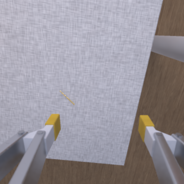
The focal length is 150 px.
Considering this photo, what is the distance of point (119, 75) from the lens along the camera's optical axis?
1.202 ft

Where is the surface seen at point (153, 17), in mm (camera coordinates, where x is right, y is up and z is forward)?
(134, 160, 316)

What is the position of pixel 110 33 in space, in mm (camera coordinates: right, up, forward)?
(41, 130, 332)

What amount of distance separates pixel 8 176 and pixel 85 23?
1.66 m

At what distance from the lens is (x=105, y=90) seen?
0.38 metres

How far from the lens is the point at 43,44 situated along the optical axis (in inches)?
13.69

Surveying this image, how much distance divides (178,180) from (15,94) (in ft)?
1.33

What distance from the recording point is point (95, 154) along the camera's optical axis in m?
0.46

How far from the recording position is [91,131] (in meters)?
0.43

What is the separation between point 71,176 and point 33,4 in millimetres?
1479

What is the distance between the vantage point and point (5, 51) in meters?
0.36

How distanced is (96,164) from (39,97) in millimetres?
1162

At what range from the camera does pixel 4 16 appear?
0.33 metres

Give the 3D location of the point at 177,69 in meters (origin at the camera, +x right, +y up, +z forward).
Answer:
(0.588, 0.155, 1.002)

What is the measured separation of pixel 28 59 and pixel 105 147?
325mm

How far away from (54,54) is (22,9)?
110 mm

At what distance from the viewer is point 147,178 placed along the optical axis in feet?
4.55

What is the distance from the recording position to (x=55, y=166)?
1.38 metres
